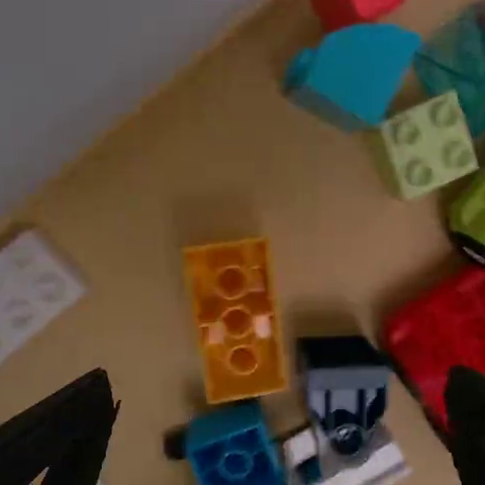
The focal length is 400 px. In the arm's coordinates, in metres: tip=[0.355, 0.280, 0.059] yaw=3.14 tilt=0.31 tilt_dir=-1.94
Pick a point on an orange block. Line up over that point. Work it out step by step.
Orange block: at (237, 318)
Where the gripper would land: (263, 311)
Error right in the image ~ -0.010 m
Error up in the image ~ -0.003 m
Image right, in the arm's axes = (cos(yaw), sin(yaw)) = (cos(3.14), sin(3.14)) = (-1.000, 0.002)
Image up, in the arm's axes = (-sin(yaw), cos(yaw)) = (-0.002, -1.000)
Move = error right * image right + error up * image up = -0.010 * (-1.000, 0.002) + (-0.003) * (-0.002, -1.000) = (0.010, 0.003) m
New position = tip + move = (0.355, 0.280) + (0.010, 0.003) = (0.365, 0.283) m
Distance to move = sqrt(0.010**2 + 0.003**2) = 0.010 m
Lined up to begin with (within 0.02 m)? 0.010 < 0.02, so yes
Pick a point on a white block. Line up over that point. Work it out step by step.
White block: at (8, 304)
Where the gripper would land: (263, 311)
Error right in the image ~ -0.100 m
Error up in the image ~ 0.003 m
Image right, in the arm's axes = (cos(yaw), sin(yaw)) = (cos(3.14), sin(3.14)) = (-1.000, 0.002)
Image up, in the arm's axes = (-sin(yaw), cos(yaw)) = (-0.002, -1.000)
Move = error right * image right + error up * image up = -0.100 * (-1.000, 0.002) + 0.003 * (-0.002, -1.000) = (0.100, -0.003) m
New position = tip + move = (0.355, 0.280) + (0.100, -0.003) = (0.455, 0.277) m
Distance to move = sqrt(0.100**2 + (-0.003)**2) = 0.100 m
Lined up to begin with (within 0.02 m)? 0.100 >= 0.02, so no
